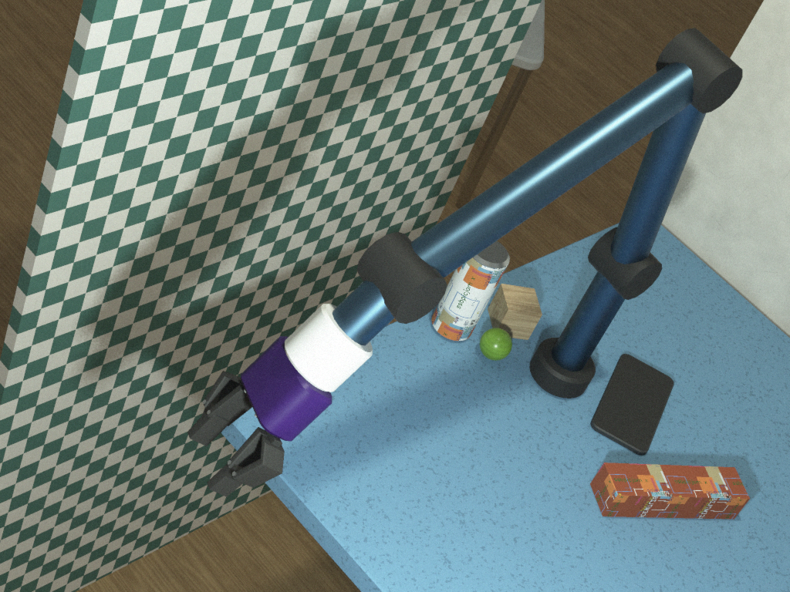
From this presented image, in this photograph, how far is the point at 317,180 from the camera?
2.10 meters

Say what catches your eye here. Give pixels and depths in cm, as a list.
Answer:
- phone (633, 404): 182.9 cm
- box (669, 491): 168.9 cm

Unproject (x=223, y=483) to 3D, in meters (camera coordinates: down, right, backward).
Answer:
(0.178, -0.162, -1.402)

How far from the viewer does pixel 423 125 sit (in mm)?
2210

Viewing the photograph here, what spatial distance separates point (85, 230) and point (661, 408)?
741 mm

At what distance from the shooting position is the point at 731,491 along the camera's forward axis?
5.658ft

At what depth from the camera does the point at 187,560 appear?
8.618ft

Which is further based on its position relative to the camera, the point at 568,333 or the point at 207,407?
the point at 568,333

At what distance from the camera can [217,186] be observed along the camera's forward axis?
1935 mm

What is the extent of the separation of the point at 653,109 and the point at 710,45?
0.09m

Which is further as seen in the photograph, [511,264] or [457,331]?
[511,264]

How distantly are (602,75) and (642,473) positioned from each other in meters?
2.81

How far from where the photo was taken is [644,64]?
4.48 m

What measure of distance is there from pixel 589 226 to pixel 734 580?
2.16m

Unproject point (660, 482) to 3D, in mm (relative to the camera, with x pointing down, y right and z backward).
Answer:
(214, 304, -1695)

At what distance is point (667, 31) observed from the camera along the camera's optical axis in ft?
15.38

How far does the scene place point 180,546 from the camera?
2642mm

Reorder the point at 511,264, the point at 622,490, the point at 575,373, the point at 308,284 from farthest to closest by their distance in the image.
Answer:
1. the point at 511,264
2. the point at 308,284
3. the point at 575,373
4. the point at 622,490
